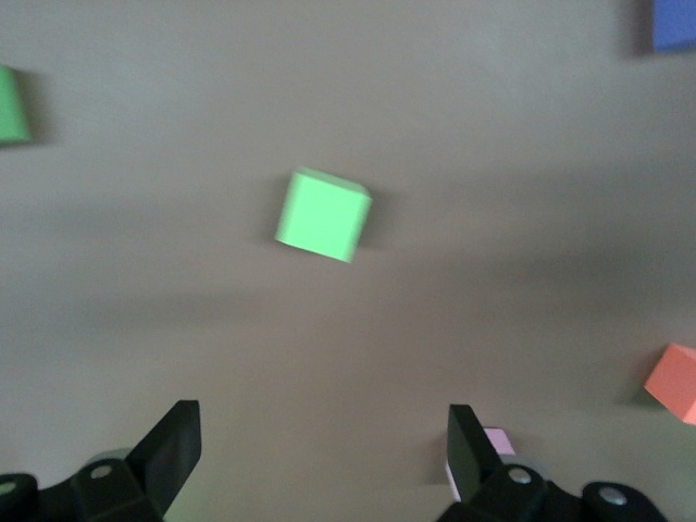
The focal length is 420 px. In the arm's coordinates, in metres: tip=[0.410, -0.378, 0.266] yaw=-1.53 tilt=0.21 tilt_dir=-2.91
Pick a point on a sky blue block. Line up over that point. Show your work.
Sky blue block: at (675, 35)
Spot straight below the gripper: (329, 248)
Error right in the image: about 0.310 m
Error up in the image: about 0.189 m
Image right, in the arm's axes = (cos(yaw), sin(yaw)) = (cos(-1.53), sin(-1.53)) = (0.041, -0.999)
Image up, in the arm's axes = (-sin(yaw), cos(yaw)) = (0.999, 0.041)
Move = error right * image right + error up * image up = 0.310 * (0.041, -0.999) + 0.189 * (0.999, 0.041) = (0.202, -0.302) m
Goal = tip + move = (0.410, -0.378) + (0.202, -0.302) = (0.612, -0.680) m
Length of the move = sqrt(0.202^2 + (-0.302)^2) = 0.363 m
Lined up already (within 0.02 m)? 0.363 >= 0.02, so no
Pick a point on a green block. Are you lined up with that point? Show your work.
Green block: at (324, 211)
Spot straight below the gripper: (329, 248)
Error right in the image: about -0.002 m
Error up in the image: about 0.048 m
Image right, in the arm's axes = (cos(yaw), sin(yaw)) = (cos(-1.53), sin(-1.53)) = (0.041, -0.999)
Image up, in the arm's axes = (-sin(yaw), cos(yaw)) = (0.999, 0.041)
Move = error right * image right + error up * image up = -0.002 * (0.041, -0.999) + 0.048 * (0.999, 0.041) = (0.048, 0.004) m
Goal = tip + move = (0.410, -0.378) + (0.048, 0.004) = (0.458, -0.374) m
Length of the move = sqrt(0.048^2 + 0.004^2) = 0.048 m
Lined up (within 0.02 m)? 0.048 >= 0.02, so no
